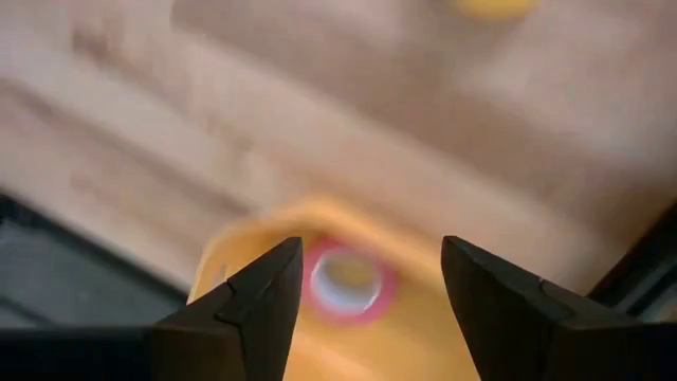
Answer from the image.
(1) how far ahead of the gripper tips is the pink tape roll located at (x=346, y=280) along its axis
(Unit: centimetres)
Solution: 10.4 centimetres.
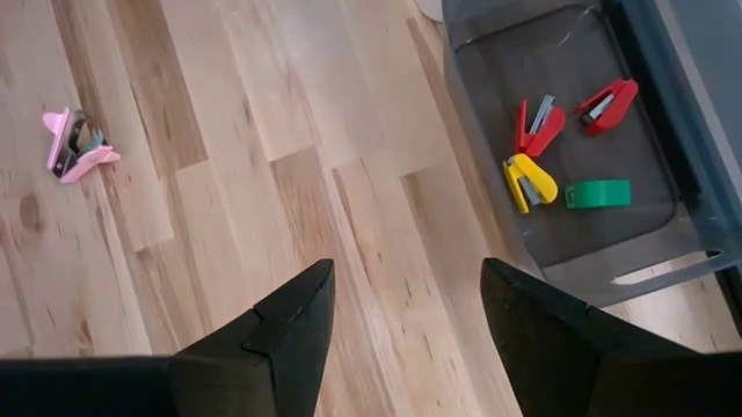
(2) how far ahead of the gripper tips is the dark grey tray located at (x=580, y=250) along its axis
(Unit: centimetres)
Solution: 14.0 centimetres.
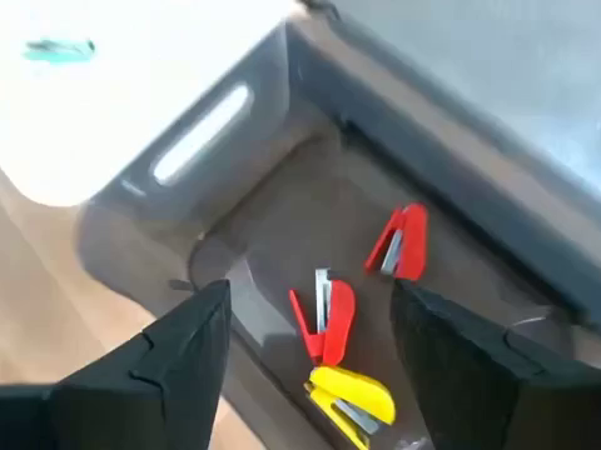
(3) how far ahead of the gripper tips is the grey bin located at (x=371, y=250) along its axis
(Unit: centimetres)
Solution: 9.7 centimetres.
